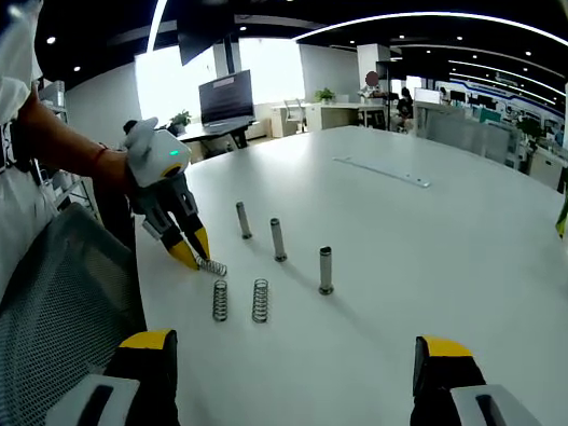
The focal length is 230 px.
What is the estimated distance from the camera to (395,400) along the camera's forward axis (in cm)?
11.9

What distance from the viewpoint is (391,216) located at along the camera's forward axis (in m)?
0.356

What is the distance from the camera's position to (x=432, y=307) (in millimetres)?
191

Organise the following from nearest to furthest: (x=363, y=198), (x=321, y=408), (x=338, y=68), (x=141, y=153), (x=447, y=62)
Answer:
(x=321, y=408), (x=141, y=153), (x=363, y=198), (x=447, y=62), (x=338, y=68)

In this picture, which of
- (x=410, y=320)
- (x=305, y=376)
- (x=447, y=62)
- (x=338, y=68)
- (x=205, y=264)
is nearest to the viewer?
(x=305, y=376)

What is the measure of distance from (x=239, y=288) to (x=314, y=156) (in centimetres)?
53.8

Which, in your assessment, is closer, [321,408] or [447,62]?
[321,408]

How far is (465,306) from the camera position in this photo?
179mm

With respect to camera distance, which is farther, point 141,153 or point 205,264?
point 205,264

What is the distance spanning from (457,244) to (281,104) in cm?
500.1

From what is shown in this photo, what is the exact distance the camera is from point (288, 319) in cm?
21.1

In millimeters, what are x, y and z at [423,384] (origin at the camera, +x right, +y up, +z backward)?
(52, -63, -55)

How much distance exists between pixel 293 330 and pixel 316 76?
5.745 m

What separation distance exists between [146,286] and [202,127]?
100.9 cm

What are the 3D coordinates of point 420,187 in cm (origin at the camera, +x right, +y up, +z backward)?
(30.7, 6.3, -44.8)

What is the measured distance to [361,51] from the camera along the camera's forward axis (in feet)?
14.724

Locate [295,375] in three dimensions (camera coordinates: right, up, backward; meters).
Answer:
(0.009, -0.136, -0.156)

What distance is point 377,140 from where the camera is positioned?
0.867 m

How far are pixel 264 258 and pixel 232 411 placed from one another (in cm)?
19.8

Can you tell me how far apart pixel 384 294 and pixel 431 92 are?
3.086m

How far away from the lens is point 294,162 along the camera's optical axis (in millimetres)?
670

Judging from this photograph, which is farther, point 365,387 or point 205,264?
point 205,264

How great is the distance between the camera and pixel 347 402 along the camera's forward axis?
12.8 cm
